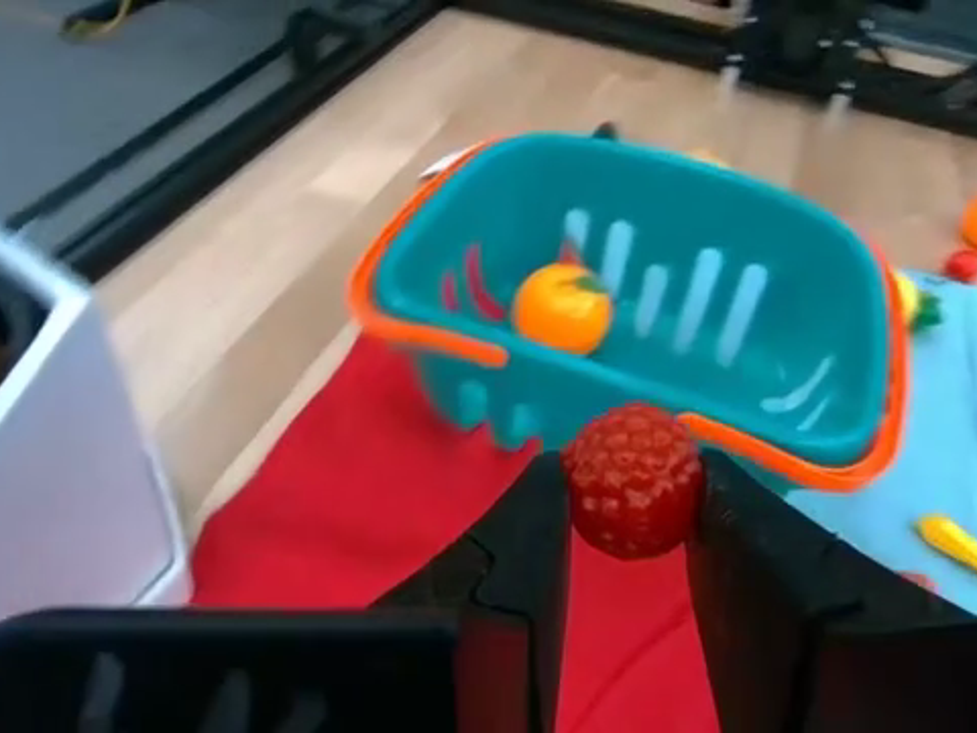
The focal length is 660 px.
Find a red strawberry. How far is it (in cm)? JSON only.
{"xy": [634, 467], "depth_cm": 9.6}
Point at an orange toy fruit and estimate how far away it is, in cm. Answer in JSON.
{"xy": [562, 314], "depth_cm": 34.5}
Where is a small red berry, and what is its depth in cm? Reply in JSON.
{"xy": [963, 263], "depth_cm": 45.7}
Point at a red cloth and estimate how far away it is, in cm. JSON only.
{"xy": [371, 487], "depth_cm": 31.3}
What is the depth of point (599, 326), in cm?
35.5
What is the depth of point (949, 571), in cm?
31.3
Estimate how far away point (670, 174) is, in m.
0.34
